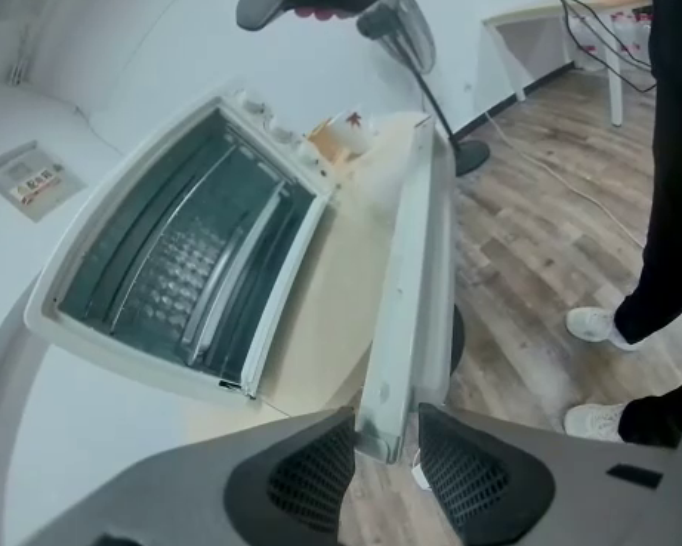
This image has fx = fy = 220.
1. In three-dimensional space, how far apart are point (277, 401) and the point at (409, 287)?
Just about 213 mm.
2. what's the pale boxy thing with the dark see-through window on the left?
it looks like a countertop toaster oven.
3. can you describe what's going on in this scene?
a gripper with two dark, textured pads is up against a long white bar in a tilted indoor view. next to it is a pale appliance with a dark glass window, sitting on a light surface. someone in dark pants and white shoes stands on the wood-look floor to the right.
4. Find the real distance, not the image one, between point (277, 119) and point (289, 317).
That's roughly 312 mm.
5. I'd like the distance from the camera to point (474, 344).
Around 765 mm.
6. What is the distance between the camera and the point at (409, 287)?
The camera is 119 mm from the point at (409, 287).
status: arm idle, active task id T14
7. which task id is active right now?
T14
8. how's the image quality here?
a bit soft and hazy
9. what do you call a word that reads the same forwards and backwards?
a palindrome
